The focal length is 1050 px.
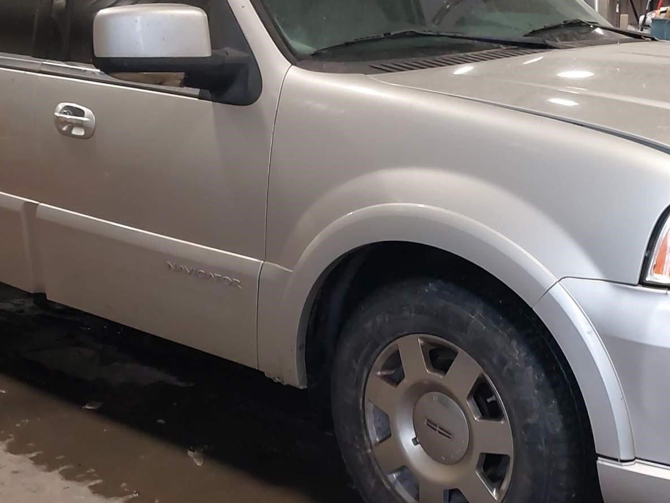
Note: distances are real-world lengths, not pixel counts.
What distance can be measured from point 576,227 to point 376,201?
53cm

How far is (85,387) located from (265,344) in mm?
1381

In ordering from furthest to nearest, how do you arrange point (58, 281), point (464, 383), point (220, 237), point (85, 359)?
point (85, 359), point (58, 281), point (220, 237), point (464, 383)

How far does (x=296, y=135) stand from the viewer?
2674 millimetres

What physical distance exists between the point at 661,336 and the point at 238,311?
1.26 metres

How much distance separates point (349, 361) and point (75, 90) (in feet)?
4.19

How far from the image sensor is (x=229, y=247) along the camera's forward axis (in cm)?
290

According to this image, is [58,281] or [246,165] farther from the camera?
[58,281]

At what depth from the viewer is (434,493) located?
2.58 m

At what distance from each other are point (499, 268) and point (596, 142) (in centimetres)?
34

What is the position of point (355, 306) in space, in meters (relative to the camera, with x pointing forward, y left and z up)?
(2.76, -0.06, -0.14)

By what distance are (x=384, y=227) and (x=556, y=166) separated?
18.0 inches

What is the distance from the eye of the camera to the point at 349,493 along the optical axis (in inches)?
123

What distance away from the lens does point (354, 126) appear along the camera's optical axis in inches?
101

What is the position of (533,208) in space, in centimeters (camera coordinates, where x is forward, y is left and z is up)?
(223, -43, 9)

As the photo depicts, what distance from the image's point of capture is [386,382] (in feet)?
8.58

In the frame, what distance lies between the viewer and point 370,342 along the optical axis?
2610 mm

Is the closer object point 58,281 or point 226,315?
point 226,315

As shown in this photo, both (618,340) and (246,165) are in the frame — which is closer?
(618,340)

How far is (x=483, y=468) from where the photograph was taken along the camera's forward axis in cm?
250

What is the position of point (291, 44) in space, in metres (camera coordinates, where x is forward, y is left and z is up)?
(2.80, 0.11, 0.55)

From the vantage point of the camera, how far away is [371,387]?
2.64 m

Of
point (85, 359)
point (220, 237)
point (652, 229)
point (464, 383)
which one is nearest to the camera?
point (652, 229)
